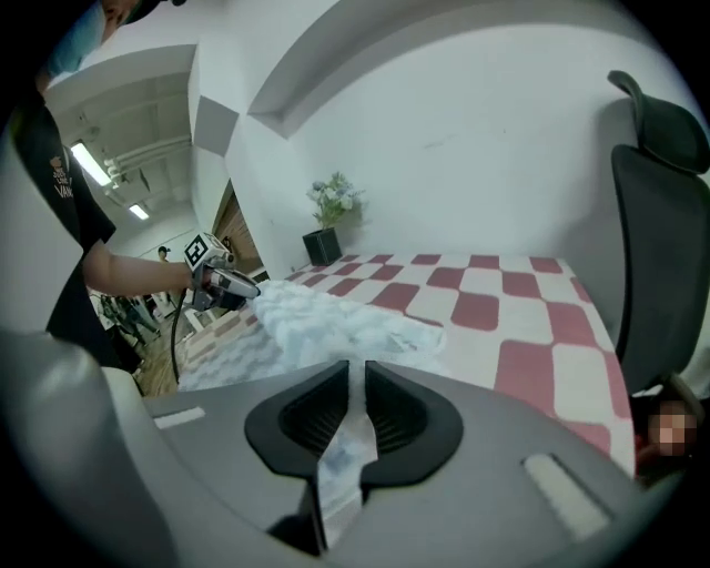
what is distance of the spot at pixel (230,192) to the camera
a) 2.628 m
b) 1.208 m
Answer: b
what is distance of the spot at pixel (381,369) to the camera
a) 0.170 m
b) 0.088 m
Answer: b
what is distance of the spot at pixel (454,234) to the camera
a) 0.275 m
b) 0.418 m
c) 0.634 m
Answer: b
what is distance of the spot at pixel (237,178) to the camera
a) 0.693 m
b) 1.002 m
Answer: a
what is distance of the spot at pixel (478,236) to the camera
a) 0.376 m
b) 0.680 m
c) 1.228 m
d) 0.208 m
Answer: a
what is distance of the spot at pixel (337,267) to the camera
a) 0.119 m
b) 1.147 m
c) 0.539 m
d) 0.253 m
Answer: c
